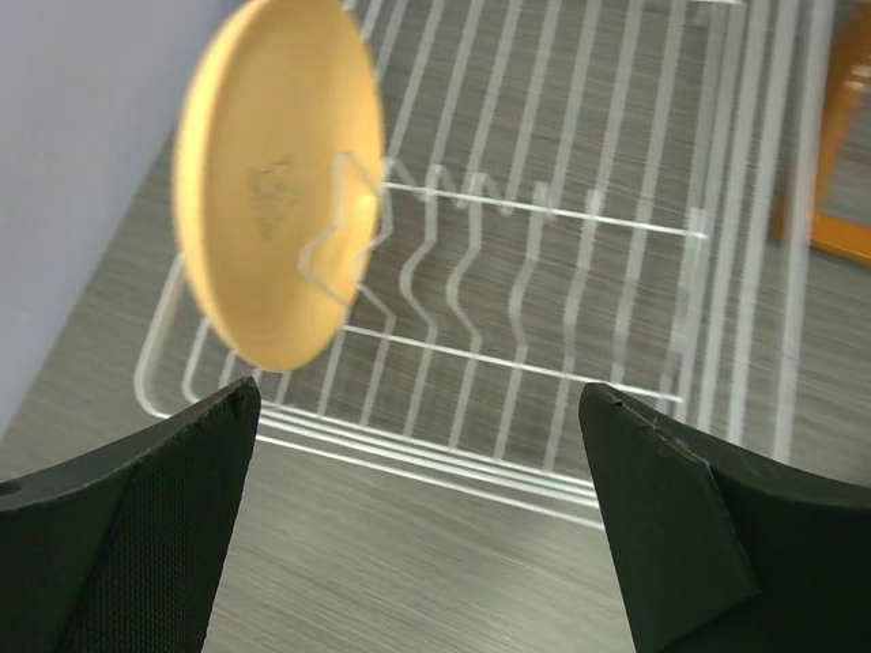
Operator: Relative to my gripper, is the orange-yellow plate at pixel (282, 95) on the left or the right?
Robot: left
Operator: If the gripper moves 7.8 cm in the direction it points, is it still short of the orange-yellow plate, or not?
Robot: yes
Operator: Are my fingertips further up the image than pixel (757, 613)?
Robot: yes
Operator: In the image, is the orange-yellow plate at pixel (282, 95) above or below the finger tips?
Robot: above
